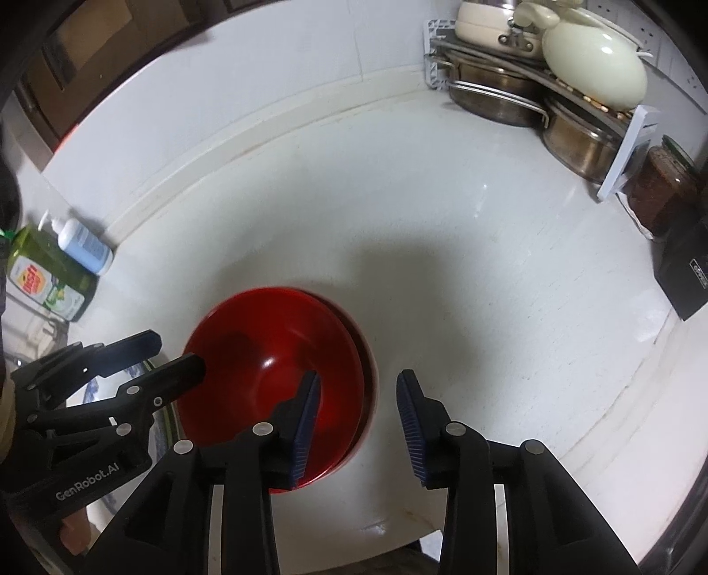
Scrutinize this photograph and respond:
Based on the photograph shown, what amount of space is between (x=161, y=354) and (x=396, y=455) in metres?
0.266

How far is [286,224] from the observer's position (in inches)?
11.42

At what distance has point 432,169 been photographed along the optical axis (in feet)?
0.972

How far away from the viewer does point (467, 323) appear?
0.694ft

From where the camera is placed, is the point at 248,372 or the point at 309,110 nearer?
the point at 248,372

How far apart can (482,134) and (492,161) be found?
73 mm

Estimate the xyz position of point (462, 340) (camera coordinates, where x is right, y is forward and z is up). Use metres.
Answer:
(0.084, 0.206, -0.029)

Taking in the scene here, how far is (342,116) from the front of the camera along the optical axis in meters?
0.387

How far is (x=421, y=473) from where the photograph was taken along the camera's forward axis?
0.229ft

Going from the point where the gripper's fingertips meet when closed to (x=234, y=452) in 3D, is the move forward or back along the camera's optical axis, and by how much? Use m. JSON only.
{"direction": "back", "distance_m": 0.065}

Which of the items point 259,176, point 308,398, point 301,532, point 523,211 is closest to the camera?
point 308,398

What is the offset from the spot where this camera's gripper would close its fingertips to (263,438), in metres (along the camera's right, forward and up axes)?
(-0.029, -0.058, -0.003)

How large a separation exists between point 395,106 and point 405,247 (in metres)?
0.323

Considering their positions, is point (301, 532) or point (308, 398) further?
point (301, 532)

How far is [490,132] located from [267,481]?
47.0 centimetres

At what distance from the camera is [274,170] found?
34.4cm

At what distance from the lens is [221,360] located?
0.166 metres

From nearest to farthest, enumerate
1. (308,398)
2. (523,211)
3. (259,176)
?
(308,398) < (523,211) < (259,176)

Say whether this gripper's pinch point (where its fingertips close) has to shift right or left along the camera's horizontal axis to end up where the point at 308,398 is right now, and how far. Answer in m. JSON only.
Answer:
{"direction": "left", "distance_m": 0.019}

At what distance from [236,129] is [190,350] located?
0.386 meters

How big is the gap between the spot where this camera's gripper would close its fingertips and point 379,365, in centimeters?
8.2

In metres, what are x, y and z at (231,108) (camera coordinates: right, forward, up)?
(-0.201, 0.316, 0.313)

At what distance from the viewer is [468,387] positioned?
19.0 centimetres

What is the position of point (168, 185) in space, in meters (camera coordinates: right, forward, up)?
(-0.325, 0.354, 0.206)

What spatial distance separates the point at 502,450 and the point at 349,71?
529mm

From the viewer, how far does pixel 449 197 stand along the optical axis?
0.895 feet
